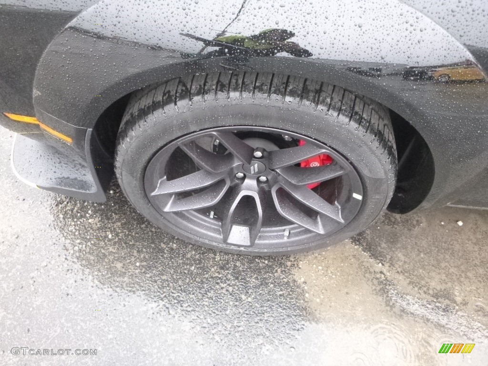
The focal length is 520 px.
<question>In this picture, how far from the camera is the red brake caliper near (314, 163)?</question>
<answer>Maybe 144.9 centimeters.</answer>
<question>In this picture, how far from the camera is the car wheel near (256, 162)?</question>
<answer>Maybe 132.2 centimeters.</answer>
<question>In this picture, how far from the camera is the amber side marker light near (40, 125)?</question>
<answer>Maybe 125.0 centimeters.</answer>
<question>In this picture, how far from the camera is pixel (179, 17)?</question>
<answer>Maybe 103.1 centimeters.</answer>
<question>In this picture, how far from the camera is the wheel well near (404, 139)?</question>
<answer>Maybe 135.3 centimeters.</answer>
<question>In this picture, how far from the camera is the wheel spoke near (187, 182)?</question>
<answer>Maybe 136.4 centimeters.</answer>
